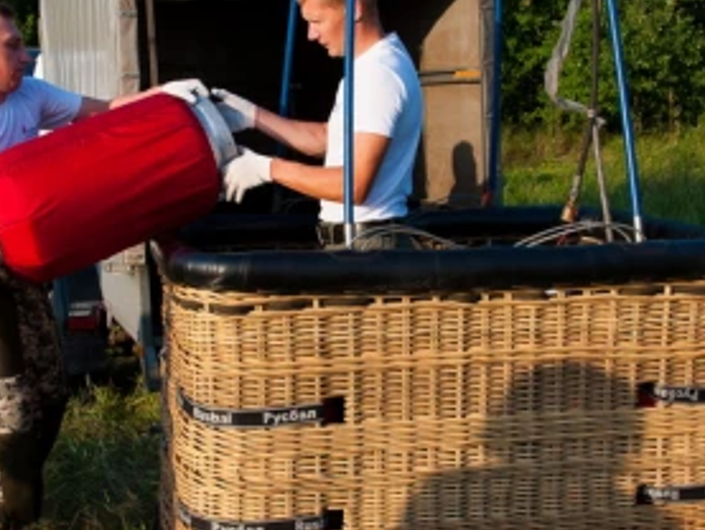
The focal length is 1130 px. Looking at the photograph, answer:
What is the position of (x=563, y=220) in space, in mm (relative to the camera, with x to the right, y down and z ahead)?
(711, -152, 3875)

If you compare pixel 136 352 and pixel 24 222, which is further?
pixel 136 352

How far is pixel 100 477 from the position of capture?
170 inches

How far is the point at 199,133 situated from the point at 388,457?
986mm

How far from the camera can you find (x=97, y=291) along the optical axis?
215 inches

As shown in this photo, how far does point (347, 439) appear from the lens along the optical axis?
9.37ft

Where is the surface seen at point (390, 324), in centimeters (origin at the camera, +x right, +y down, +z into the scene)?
(9, 15, 281)

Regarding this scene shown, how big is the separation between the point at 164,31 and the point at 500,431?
518 centimetres

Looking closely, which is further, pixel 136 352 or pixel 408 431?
pixel 136 352

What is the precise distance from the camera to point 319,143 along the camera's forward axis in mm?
3475

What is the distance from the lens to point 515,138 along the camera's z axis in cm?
1630

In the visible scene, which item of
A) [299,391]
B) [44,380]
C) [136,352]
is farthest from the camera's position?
[136,352]

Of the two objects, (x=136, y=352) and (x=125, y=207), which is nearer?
(x=125, y=207)

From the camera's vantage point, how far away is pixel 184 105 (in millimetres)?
3036

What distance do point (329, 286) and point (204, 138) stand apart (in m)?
0.59

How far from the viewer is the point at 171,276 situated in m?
2.84

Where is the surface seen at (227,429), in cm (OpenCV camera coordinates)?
(-31, 41, 279)

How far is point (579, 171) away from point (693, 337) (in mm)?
851

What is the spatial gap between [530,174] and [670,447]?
10.1m

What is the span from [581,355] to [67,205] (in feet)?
4.55

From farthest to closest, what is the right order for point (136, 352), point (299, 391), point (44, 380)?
point (136, 352)
point (44, 380)
point (299, 391)

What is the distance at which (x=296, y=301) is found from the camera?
274 cm

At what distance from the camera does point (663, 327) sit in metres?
3.02
